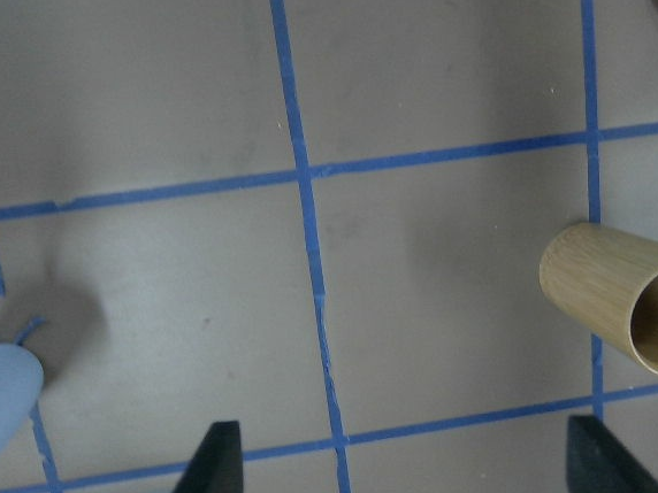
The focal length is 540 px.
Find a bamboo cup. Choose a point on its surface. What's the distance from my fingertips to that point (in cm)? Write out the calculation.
Where the fingertips would meet: at (400, 429), depth: about 16.0 cm
Bamboo cup: at (597, 271), depth: about 37.2 cm
Forward = object depth - fingertip depth = 37.2 - 16.0 = 21.2 cm
Right of the fingertips: about 15.3 cm
Down from the fingertips: about -3.3 cm
Total distance = sqrt(forward^2 + right^2 + down^2) = sqrt(21.2^2 + 15.3^2 + (-3.3)^2) = 26.4 cm
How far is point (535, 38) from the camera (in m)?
0.415
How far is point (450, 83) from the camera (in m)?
0.416
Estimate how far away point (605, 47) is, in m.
0.422
